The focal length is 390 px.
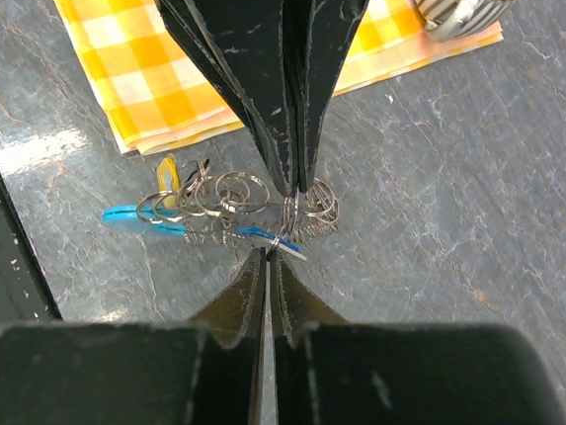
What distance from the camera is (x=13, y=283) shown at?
0.273 meters

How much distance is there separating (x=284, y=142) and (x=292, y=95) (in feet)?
0.055

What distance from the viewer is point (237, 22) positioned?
74mm

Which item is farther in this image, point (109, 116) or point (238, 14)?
point (109, 116)

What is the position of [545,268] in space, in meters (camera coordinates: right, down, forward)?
(0.305, 0.065, 0.452)

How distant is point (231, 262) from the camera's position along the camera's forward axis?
330 millimetres

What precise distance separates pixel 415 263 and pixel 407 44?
22.6cm

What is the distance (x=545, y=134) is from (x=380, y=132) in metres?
0.233

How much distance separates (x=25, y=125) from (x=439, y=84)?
1.296 ft

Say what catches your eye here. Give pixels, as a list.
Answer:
- keyring (217, 202)
- yellow key (166, 178)
- cyan tag (128, 213)
- blue key (288, 243)

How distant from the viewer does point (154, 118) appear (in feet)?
1.001

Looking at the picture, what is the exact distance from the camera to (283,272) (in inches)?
4.78

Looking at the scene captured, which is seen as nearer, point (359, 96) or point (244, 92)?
point (244, 92)

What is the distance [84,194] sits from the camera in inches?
11.58

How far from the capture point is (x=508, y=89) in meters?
0.453

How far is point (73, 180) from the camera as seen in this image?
11.50 inches

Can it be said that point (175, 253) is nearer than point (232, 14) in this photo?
No

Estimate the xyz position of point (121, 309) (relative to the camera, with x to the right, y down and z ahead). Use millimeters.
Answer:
(-126, 76, 298)
